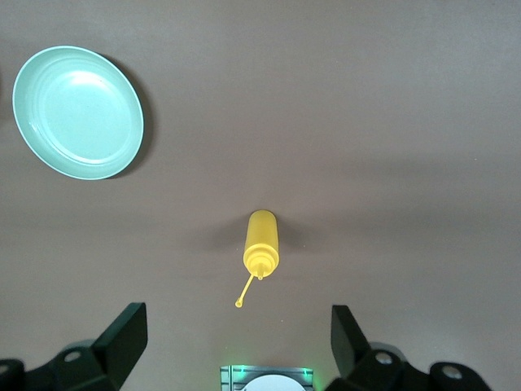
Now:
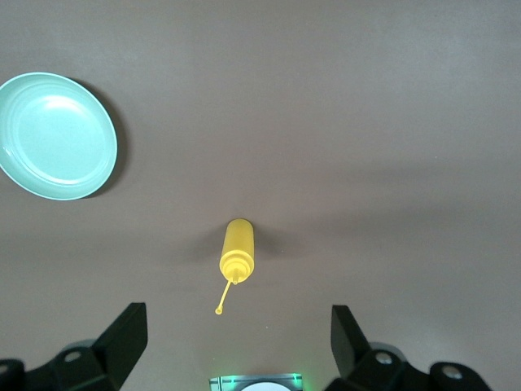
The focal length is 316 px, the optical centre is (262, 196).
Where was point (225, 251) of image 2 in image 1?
[249, 243]
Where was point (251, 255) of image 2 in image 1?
[276, 250]
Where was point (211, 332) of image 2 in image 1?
[225, 321]
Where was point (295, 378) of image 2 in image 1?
[306, 373]
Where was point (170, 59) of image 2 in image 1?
[203, 39]
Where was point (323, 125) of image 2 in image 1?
[359, 117]
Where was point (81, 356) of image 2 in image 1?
on the gripper
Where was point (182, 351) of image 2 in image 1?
[195, 337]
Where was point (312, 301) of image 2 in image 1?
[330, 298]
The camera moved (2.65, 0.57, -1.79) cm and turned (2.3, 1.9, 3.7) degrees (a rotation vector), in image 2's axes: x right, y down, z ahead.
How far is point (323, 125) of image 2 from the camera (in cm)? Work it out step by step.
In image 1: (359, 117)
Lens distortion: small
With the camera's turn undone = (359, 117) rotated by (-2.3, -1.9, -3.7) degrees = (342, 125)
Parallax in x = 342 - 323 = 19 px
Pixels from centre = 342 - 262 = 80 px
Depth = (focal length · move right - pixels from centre · move ahead) / parallax = (316 · 2.65 - 80 · (-1.79)) / 19 = (837.4 - (-143.2)) / 19 = 980.6 / 19 = 51.6 cm
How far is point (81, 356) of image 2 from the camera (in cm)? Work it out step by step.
In image 1: it moves with the camera, so can't triangulate
Estimated depth ≈ 10.4 cm
